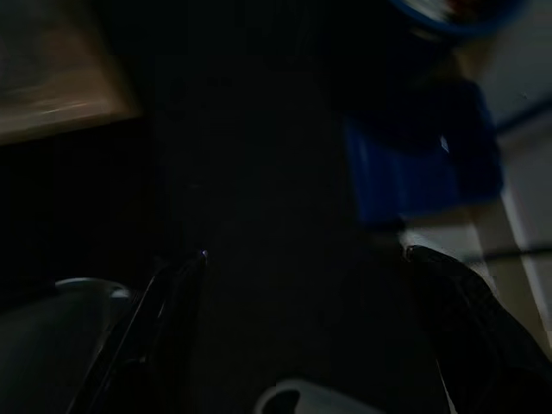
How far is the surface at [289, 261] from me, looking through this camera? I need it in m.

0.484 m.

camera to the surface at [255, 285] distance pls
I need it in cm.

47.0 cm.

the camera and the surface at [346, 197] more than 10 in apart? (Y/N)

Y.

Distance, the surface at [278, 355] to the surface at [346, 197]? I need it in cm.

24.3 cm.

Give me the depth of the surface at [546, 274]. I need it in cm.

51.3 cm.

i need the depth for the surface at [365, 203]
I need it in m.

0.520 m.

